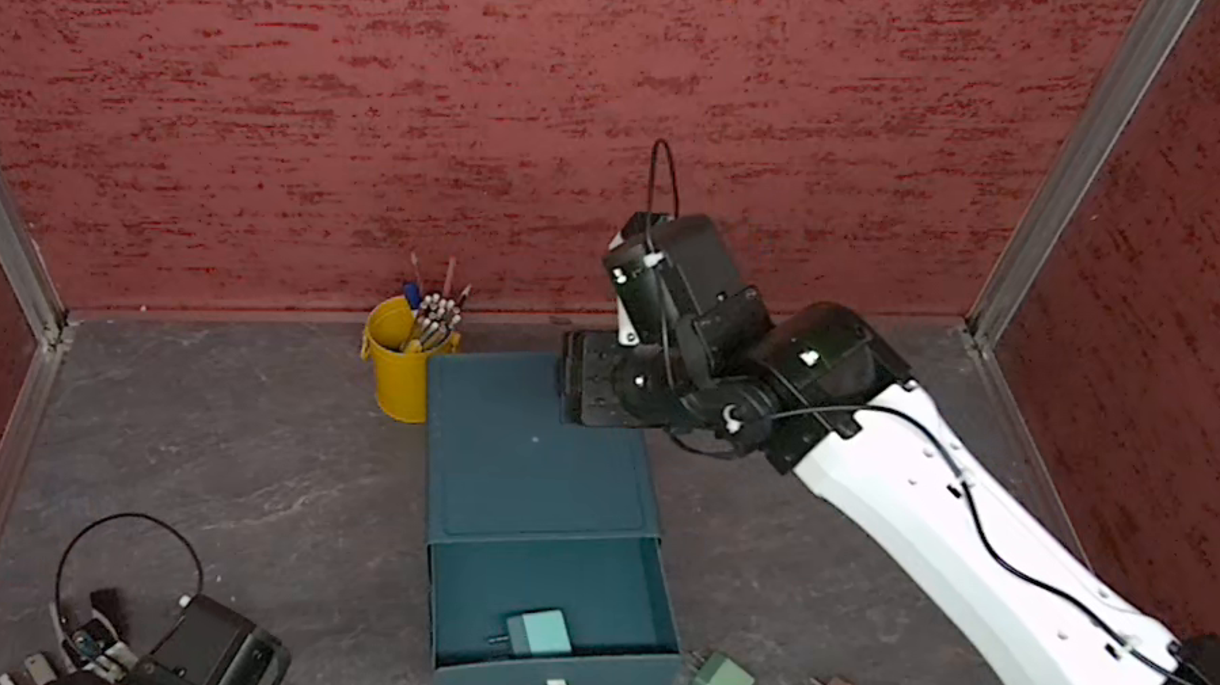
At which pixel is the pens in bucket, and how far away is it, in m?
(440, 315), 1.004 m
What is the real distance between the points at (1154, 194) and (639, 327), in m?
0.727
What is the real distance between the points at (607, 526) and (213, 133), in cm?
61.9
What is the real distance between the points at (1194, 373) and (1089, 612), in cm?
61.1
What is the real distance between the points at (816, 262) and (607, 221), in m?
0.270
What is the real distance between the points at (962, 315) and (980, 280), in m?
0.057
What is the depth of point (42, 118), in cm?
105.1
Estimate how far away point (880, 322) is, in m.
1.248
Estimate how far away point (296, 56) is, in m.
0.981
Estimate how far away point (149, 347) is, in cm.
121.0
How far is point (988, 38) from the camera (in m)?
0.983
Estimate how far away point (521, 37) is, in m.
0.968
